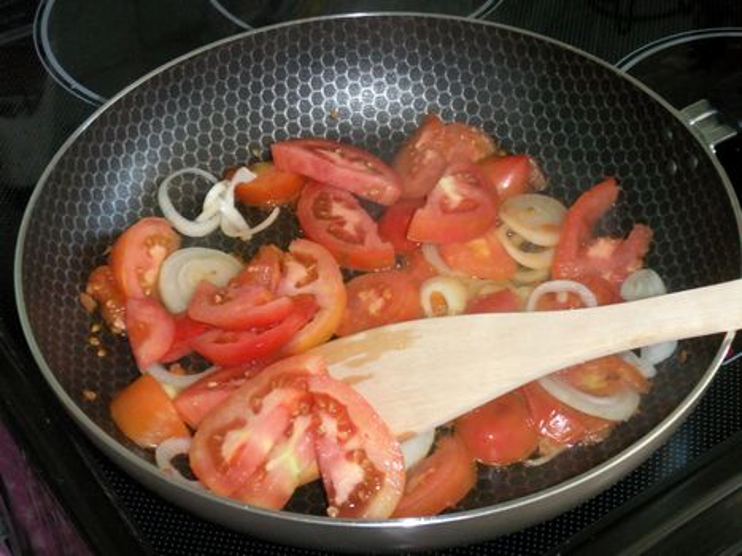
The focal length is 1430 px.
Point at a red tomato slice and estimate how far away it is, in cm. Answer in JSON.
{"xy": [355, 453], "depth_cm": 49.8}
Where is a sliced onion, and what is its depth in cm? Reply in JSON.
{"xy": [593, 402], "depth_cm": 52.9}
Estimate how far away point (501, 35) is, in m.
0.62
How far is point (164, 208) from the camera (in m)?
0.60
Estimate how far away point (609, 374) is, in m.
0.54
